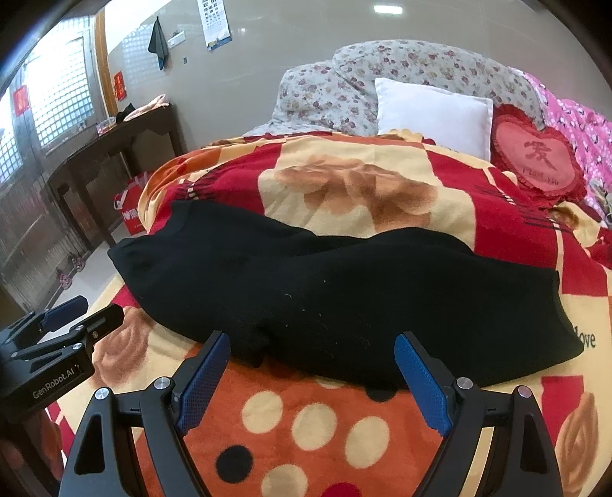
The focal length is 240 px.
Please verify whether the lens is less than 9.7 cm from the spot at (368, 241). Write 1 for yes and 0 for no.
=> 0
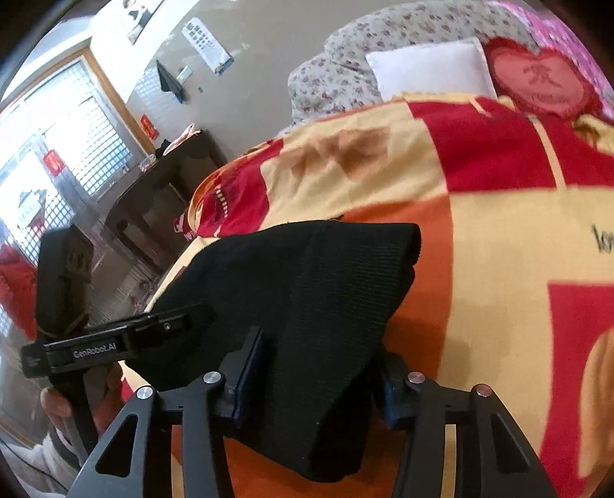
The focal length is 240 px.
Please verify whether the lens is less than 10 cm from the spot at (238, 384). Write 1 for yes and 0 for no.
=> 1
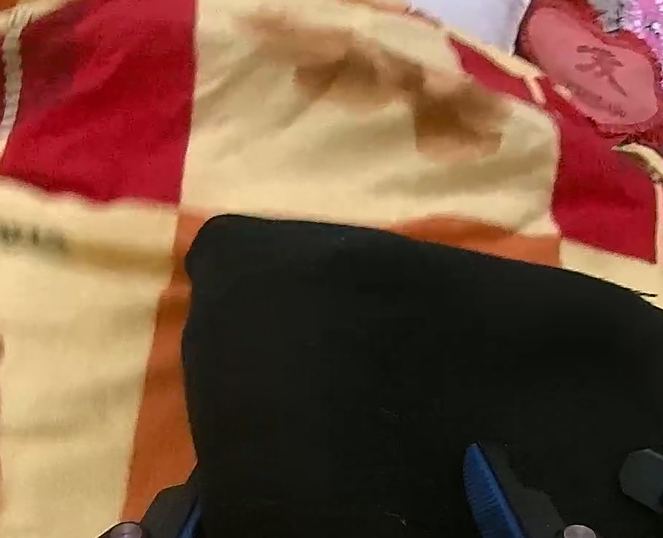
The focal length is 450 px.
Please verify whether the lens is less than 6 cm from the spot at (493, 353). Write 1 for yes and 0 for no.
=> 0
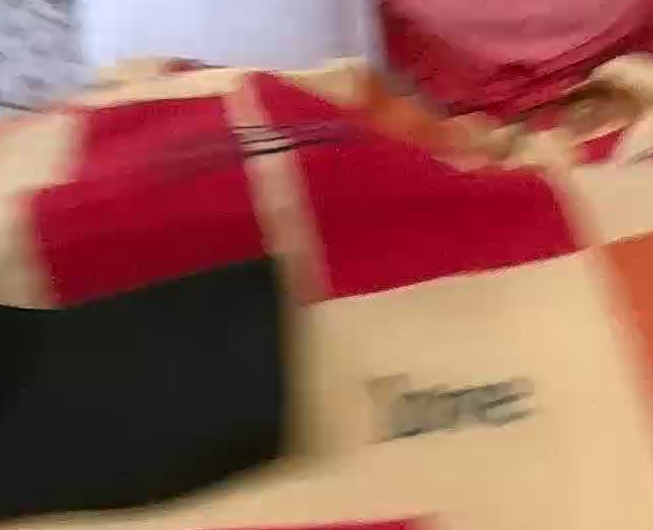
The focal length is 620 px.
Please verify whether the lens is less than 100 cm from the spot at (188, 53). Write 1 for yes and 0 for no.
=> 1
